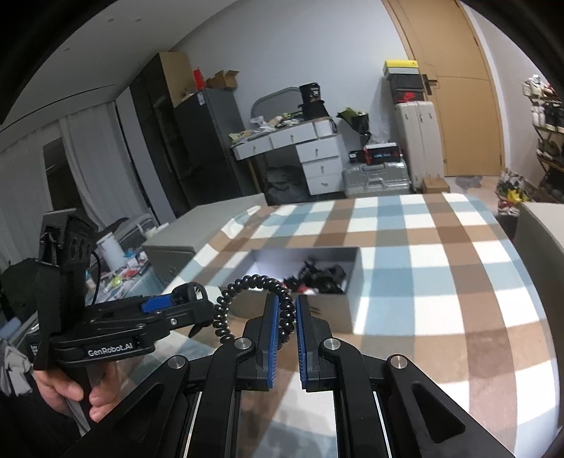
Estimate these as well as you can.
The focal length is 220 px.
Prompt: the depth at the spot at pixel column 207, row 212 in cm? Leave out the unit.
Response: 79.0

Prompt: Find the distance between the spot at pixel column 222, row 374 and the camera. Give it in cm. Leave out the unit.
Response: 6.0

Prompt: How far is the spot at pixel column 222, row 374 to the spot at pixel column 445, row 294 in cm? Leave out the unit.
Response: 28.8

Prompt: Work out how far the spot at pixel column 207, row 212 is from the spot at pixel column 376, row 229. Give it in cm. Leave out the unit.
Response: 61.8

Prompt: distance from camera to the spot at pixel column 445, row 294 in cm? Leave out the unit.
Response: 22.9

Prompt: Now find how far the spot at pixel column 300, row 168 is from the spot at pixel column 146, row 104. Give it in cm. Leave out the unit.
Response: 222.3

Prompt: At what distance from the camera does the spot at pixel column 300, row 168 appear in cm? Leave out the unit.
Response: 205.1

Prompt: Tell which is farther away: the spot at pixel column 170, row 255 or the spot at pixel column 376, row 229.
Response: spot at pixel column 170, row 255

